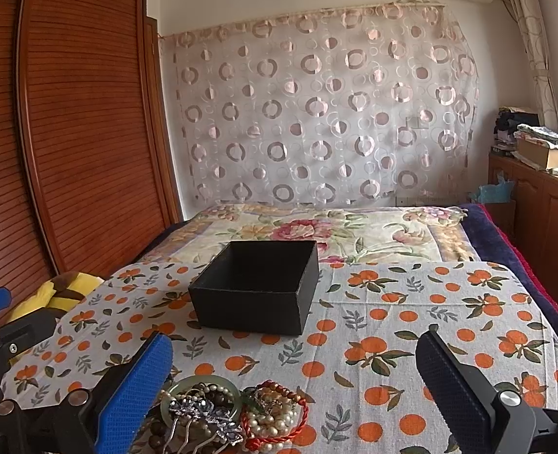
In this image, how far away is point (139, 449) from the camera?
0.179m

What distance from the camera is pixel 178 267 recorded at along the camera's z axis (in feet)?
1.659

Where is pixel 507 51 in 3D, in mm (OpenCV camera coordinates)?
(1667, -1371, 1462)

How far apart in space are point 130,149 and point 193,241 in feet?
1.696

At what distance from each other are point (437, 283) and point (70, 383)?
0.479m

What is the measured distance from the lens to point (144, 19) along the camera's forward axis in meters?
1.138

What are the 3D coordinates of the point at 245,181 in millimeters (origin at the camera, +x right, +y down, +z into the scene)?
(-266, -360, 2329)

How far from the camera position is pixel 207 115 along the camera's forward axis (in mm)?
2201

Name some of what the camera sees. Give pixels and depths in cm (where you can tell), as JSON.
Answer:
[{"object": "empty black open box", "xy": [257, 286]}, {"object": "metal hair comb", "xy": [194, 433], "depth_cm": 18.0}, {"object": "pale green bangle", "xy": [203, 384]}]

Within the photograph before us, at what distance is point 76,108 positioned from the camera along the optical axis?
2.851 feet

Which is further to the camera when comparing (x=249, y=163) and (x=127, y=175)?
(x=249, y=163)

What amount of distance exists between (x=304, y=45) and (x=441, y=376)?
7.366 feet

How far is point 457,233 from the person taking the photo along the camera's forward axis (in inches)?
43.18

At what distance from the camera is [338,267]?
0.435m

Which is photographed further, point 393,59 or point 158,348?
point 393,59

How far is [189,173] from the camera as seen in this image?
2405mm

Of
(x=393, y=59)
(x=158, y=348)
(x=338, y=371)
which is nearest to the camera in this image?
(x=158, y=348)

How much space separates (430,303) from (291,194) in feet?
6.563
